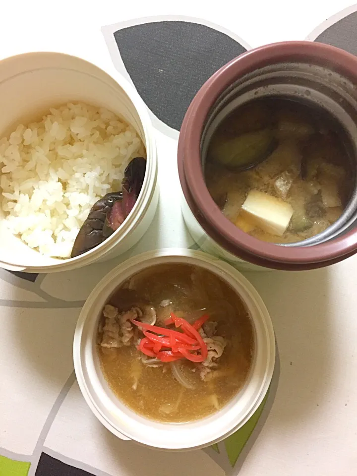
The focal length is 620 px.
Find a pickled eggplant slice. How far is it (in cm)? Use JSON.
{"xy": [110, 209], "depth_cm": 33.0}
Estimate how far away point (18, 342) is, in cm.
35.6
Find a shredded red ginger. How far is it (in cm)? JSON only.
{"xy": [174, 340], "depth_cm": 33.1}
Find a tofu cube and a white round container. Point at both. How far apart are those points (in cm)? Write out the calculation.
Tofu cube: at (267, 212), depth ~ 30.5 cm
White round container: at (155, 428), depth ~ 33.3 cm
Offset across the image ~ 12.7 cm
Depth offset = 33.3 - 30.5 = 2.8 cm
Distance = sqrt(offset across the image**2 + depth offset**2) = sqrt(12.7**2 + 2.8**2) = 13.0 cm
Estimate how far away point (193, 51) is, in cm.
36.2
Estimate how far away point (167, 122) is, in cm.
35.7
